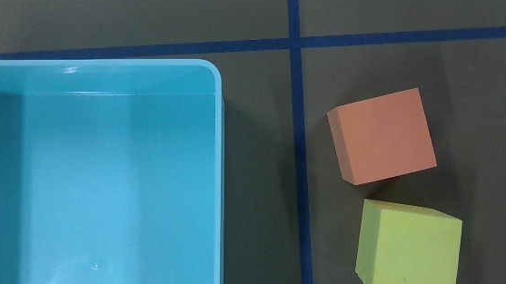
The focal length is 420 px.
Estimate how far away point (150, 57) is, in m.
0.39
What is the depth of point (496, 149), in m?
0.37
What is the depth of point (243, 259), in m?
0.37
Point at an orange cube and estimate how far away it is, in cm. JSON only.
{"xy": [381, 136], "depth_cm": 31.9}
